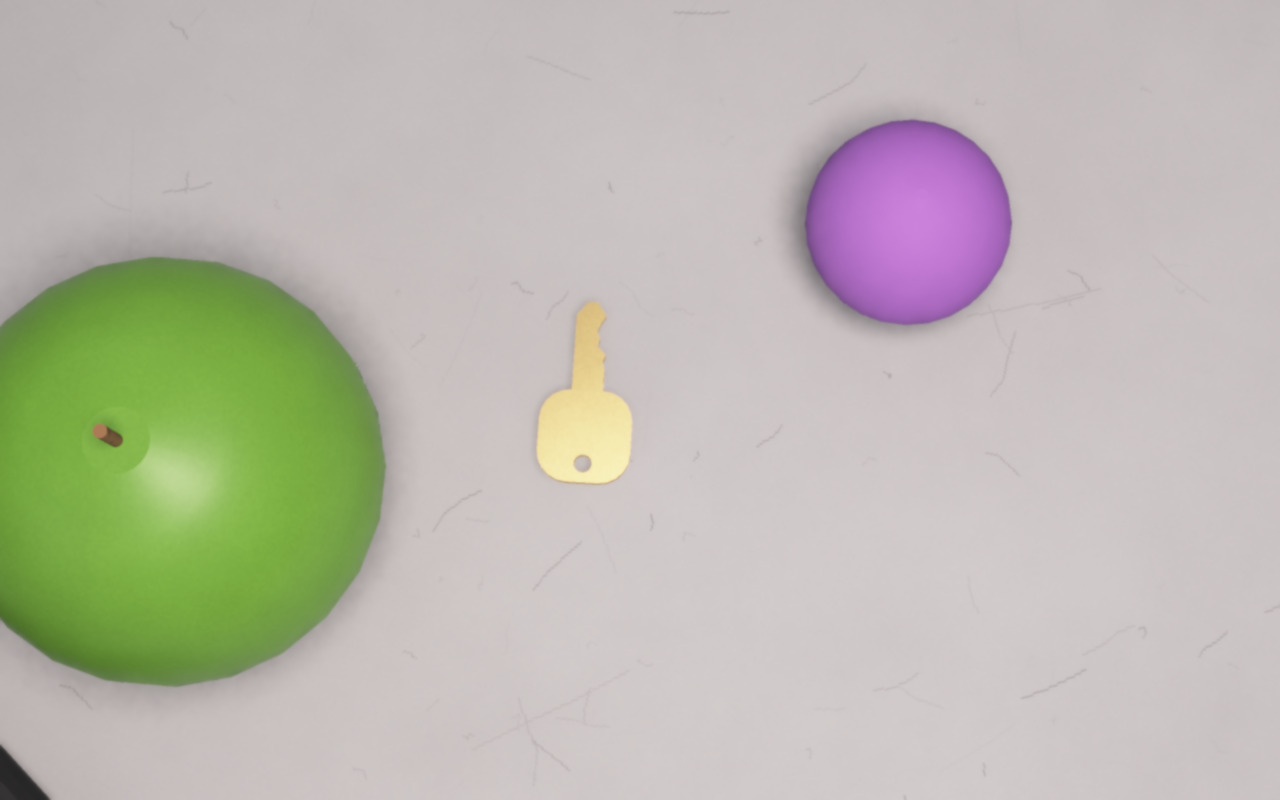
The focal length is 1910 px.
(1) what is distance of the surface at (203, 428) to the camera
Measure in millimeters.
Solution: About 337 mm from the camera.
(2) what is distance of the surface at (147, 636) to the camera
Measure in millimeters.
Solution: About 343 mm from the camera.
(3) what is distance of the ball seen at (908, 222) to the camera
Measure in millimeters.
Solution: About 378 mm from the camera.
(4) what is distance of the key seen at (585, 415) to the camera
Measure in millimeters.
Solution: About 410 mm from the camera.
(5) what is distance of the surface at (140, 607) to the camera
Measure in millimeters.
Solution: About 339 mm from the camera.
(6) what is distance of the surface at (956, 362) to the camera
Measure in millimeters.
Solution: About 416 mm from the camera.
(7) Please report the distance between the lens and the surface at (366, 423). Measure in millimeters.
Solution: Depth: 365 mm.
